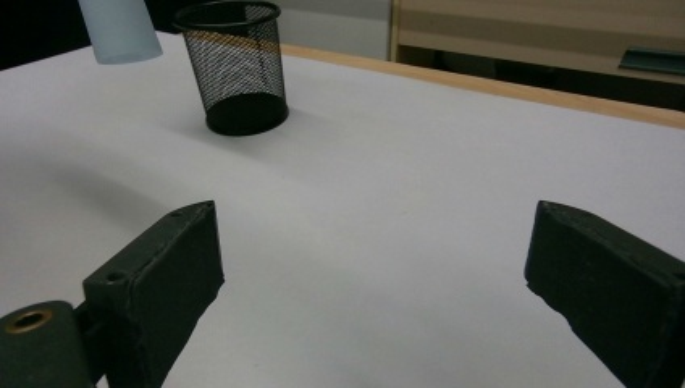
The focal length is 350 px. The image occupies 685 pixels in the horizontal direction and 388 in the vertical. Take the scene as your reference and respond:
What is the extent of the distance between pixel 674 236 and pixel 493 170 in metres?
0.117

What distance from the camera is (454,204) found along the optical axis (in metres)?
0.249

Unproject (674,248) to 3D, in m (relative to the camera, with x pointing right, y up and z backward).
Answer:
(0.205, -0.033, -0.214)

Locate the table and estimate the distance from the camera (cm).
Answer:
(388,177), 27.7 cm

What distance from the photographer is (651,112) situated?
376 mm

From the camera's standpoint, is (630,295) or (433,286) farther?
(433,286)

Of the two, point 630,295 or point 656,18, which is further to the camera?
point 656,18

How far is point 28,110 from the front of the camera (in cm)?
38.2

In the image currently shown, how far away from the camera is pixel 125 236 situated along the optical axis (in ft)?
0.760

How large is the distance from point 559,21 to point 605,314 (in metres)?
1.398

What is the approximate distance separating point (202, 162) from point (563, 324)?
0.911 feet

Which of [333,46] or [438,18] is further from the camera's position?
[333,46]

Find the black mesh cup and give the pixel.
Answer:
(233, 67)

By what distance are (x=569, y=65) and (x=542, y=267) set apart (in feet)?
4.665

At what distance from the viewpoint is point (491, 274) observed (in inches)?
7.99

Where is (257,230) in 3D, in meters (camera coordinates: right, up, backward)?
(-0.056, -0.024, -0.234)

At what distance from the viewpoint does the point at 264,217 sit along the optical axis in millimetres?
244

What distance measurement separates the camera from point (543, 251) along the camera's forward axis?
0.090 meters

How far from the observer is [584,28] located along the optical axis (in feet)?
3.693
